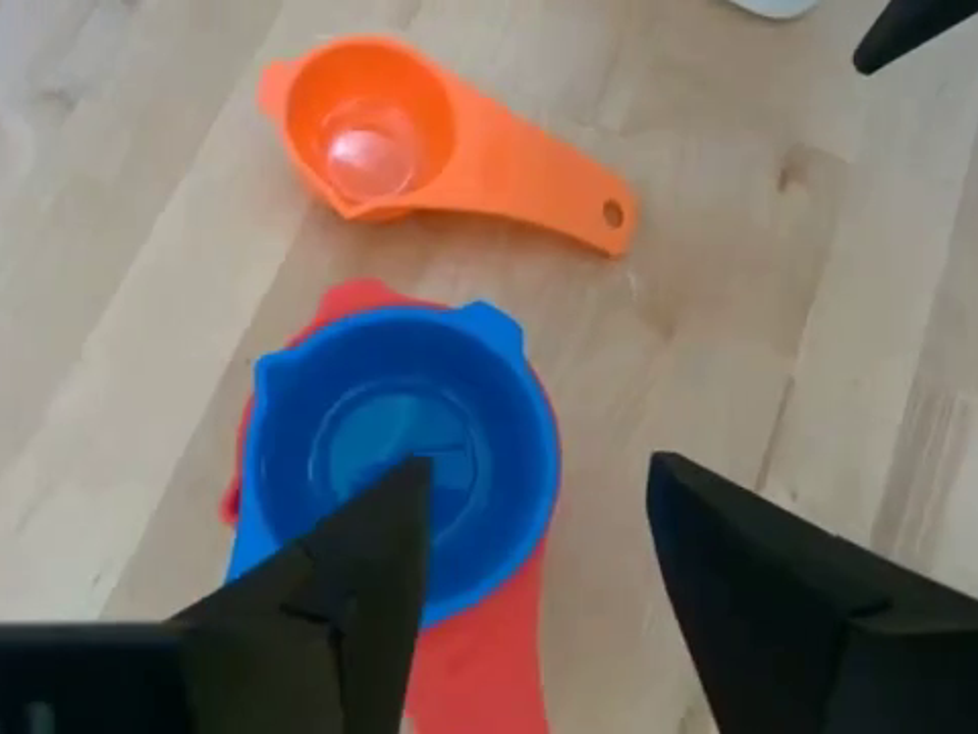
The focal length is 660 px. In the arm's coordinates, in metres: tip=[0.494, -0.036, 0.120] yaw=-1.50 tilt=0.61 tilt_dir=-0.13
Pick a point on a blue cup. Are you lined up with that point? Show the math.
Blue cup: pixel (382, 416)
Going straight down, the gripper lands at: (488, 508)
Error right in the image ~ -0.029 m
Error up in the image ~ 0.026 m
Image right, in the arm's axes = (cos(yaw), sin(yaw)) = (cos(-1.50), sin(-1.50)) = (0.071, -0.997)
Image up, in the arm's axes = (-sin(yaw), cos(yaw)) = (0.997, 0.071)
Move = error right * image right + error up * image up = -0.029 * (0.071, -0.997) + 0.026 * (0.997, 0.071) = (0.024, 0.031) m
Goal = tip + move = (0.494, -0.036) + (0.024, 0.031) = (0.518, -0.005) m
Distance to move = sqrt(0.024**2 + 0.031**2) = 0.039 m
Lined up (within 0.02 m)? 0.039 >= 0.02, so no
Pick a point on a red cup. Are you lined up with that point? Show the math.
Red cup: pixel (479, 663)
Going straight down, the gripper lands at: (488, 508)
Error right in the image ~ -0.003 m
Error up in the image ~ -0.038 m
Image right, in the arm's axes = (cos(yaw), sin(yaw)) = (cos(-1.50), sin(-1.50)) = (0.071, -0.997)
Image up, in the arm's axes = (-sin(yaw), cos(yaw)) = (0.997, 0.071)
Move = error right * image right + error up * image up = -0.003 * (0.071, -0.997) + (-0.038) * (0.997, 0.071) = (-0.038, 0.000) m
Goal = tip + move = (0.494, -0.036) + (-0.038, 0.000) = (0.456, -0.036) m
Distance to move = sqrt((-0.038)**2 + 0.000**2) = 0.038 m
Lined up (within 0.02 m)? 0.038 >= 0.02, so no
